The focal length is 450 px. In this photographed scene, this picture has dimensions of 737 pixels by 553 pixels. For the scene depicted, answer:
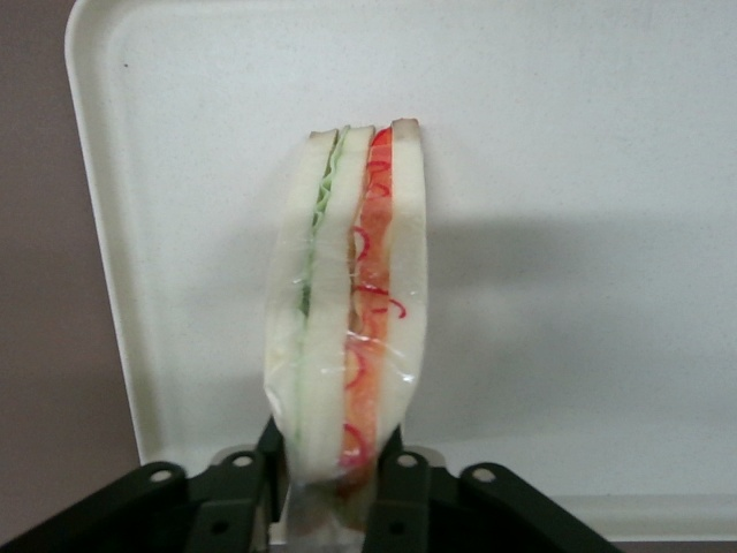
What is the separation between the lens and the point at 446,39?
0.181 m

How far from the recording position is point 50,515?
247 mm

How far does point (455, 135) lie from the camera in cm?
19.0

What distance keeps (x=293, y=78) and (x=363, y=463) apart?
15.2 centimetres

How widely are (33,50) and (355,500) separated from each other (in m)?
0.218

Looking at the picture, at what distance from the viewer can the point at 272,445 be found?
0.419ft

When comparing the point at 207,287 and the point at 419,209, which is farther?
the point at 207,287

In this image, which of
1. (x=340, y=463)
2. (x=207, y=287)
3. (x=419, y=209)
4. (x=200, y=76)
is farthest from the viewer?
(x=207, y=287)

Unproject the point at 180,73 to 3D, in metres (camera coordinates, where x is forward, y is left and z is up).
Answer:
(0.186, 0.080, 0.088)

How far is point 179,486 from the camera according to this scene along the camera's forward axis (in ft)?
0.356

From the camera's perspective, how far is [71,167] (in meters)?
0.198

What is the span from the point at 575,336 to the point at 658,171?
81mm

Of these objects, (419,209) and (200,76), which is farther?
(200,76)

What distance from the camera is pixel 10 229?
0.206m

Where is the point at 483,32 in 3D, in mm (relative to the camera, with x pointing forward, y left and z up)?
(180, -45, 101)

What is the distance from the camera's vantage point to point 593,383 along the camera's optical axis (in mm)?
217

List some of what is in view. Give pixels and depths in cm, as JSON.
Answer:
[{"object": "sandwich", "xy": [347, 346], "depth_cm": 12.5}, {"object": "tray", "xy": [576, 173], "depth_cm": 19.2}]

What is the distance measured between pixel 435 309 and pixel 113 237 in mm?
151
